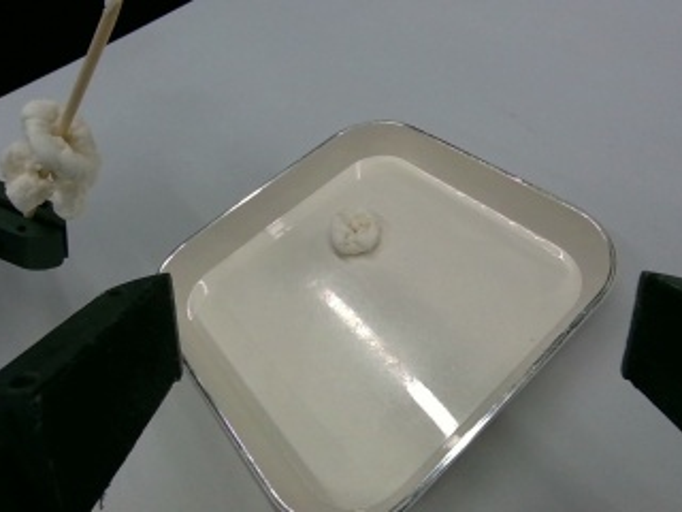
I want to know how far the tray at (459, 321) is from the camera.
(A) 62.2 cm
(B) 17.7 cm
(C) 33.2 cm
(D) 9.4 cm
(B) 17.7 cm
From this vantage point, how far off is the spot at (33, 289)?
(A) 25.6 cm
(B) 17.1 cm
(A) 25.6 cm
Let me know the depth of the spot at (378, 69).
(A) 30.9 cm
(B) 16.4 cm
(A) 30.9 cm
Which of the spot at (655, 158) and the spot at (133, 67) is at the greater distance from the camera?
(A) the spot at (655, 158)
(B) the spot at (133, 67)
(B) the spot at (133, 67)
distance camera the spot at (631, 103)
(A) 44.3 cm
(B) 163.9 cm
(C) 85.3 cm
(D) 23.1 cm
(D) 23.1 cm
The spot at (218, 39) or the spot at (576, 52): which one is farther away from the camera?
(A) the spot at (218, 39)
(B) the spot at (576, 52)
(A) the spot at (218, 39)
